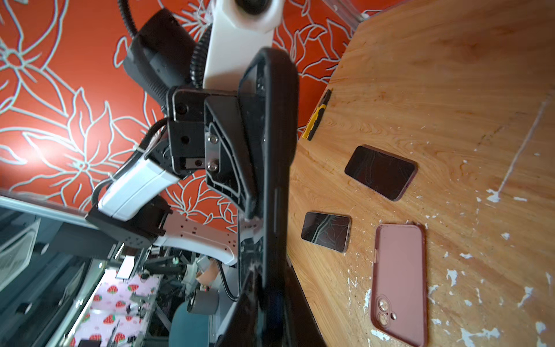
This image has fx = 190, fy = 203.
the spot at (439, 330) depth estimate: 24 centimetres
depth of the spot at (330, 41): 72 centimetres
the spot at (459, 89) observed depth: 32 centimetres
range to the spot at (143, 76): 19 centimetres
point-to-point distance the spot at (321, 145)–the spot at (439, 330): 46 centimetres
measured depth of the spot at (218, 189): 13 centimetres
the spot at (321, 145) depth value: 61 centimetres
